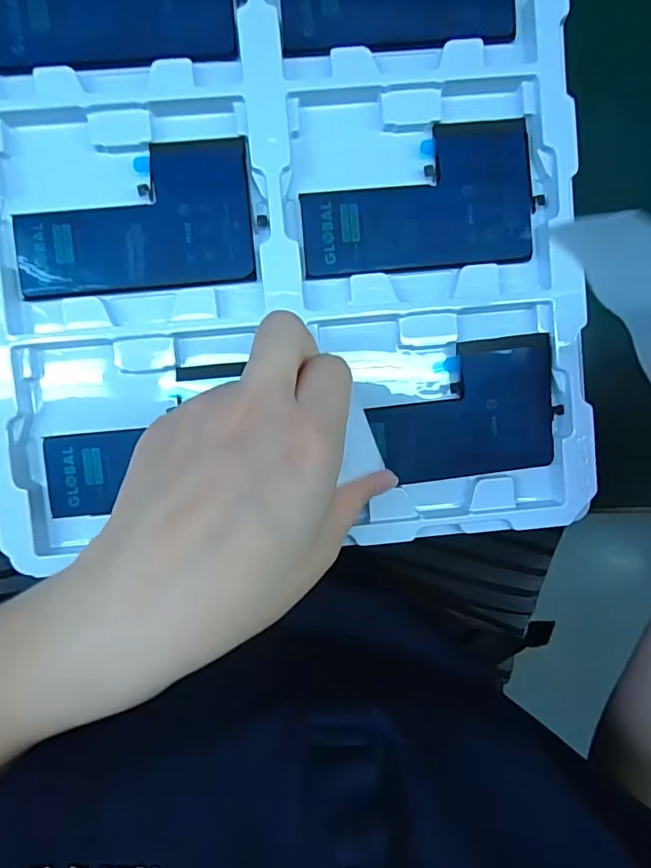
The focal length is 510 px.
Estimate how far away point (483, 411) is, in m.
0.240
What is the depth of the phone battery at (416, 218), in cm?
23.9
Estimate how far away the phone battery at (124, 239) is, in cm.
23.5
